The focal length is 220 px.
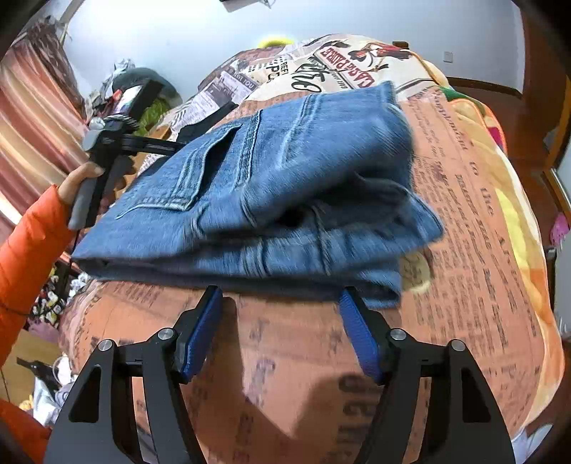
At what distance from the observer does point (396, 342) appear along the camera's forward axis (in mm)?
67

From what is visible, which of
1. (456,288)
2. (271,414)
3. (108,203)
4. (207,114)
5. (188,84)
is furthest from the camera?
(188,84)

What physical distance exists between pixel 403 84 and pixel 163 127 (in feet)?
3.083

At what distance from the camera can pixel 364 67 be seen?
0.350 metres

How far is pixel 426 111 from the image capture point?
25.6cm

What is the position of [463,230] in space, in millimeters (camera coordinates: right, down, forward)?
(169, -6, 150)

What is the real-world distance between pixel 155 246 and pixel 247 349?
0.079 meters

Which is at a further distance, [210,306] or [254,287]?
[254,287]

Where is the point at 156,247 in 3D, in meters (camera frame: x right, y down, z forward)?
(-0.073, 0.006, 0.116)

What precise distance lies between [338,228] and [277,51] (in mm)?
818

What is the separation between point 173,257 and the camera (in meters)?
0.117

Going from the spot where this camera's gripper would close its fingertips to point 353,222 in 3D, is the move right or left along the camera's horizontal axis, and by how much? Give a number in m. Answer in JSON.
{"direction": "right", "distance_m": 0.035}

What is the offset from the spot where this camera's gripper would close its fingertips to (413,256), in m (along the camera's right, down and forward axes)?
(0.103, -0.022, 0.018)

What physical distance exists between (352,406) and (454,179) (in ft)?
0.841

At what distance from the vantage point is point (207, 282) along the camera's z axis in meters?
0.128

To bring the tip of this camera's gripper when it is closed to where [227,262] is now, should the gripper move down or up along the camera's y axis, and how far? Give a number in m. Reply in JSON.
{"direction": "up", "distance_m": 0.024}

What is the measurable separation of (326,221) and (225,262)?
5.5 cm

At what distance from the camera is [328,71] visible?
366mm

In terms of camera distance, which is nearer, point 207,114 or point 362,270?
point 362,270

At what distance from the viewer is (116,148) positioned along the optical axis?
187mm

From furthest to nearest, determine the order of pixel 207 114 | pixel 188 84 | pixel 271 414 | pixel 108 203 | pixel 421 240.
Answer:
pixel 188 84 > pixel 207 114 > pixel 108 203 > pixel 421 240 > pixel 271 414

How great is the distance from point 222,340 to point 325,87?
42.3 cm

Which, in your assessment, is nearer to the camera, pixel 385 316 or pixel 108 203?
pixel 385 316

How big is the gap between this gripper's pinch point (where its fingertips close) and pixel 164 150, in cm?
23.1

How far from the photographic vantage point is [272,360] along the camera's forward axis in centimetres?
9.7

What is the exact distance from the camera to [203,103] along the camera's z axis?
0.623m

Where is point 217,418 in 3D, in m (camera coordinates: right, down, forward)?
(-0.030, 0.088, 0.077)
